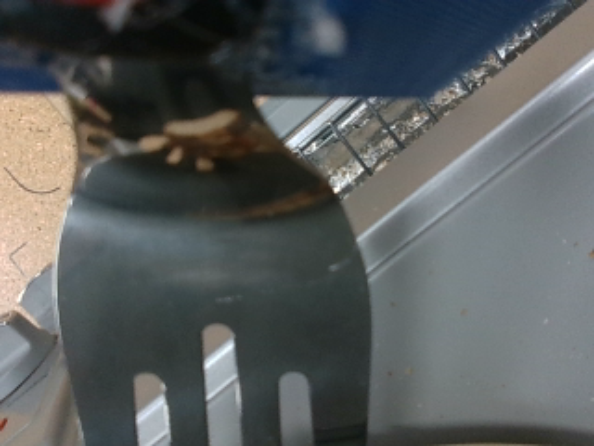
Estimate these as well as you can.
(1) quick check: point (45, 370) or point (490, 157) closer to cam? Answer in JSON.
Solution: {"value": "point (490, 157)"}
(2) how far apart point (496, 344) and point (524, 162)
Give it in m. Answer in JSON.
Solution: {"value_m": 0.047}
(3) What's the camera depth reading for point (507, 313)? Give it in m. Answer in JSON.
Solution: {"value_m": 0.145}
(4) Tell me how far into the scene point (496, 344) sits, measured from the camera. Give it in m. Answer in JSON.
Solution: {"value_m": 0.146}
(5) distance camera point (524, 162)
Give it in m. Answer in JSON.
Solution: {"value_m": 0.138}
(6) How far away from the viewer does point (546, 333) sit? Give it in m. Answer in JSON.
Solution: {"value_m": 0.145}
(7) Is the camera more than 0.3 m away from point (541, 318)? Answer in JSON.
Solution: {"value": false}
